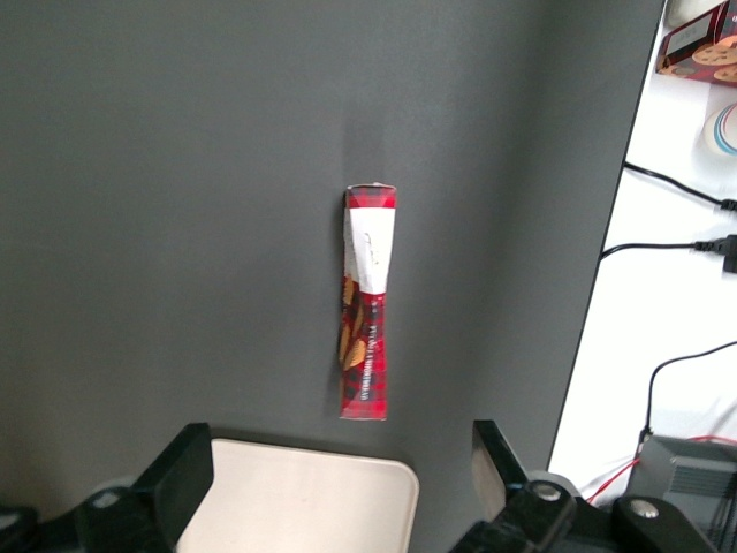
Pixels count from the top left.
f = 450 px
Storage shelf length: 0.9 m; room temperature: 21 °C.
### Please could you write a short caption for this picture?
A slim red and white cookie package rests on a dark grey surface in front of a robot's gripper.

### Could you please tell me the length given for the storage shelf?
The storage shelf's length is given as 0.9 m.

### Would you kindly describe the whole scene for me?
A red and white package with pictures of cookies lies on a dark grey surface, with a cream-coloured tray near the bottom edge. Black gripper parts reach in from the lower corners. On the right is a white area with black cables, another package showing cookies, and a dark device with red wires.

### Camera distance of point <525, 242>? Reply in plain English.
I'd estimate 49.7 cm.

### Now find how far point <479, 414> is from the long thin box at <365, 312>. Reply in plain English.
Approximately 22.9 cm.

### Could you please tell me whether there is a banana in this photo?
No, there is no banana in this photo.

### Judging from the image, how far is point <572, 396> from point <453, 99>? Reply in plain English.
My estimate is 36.8 cm.

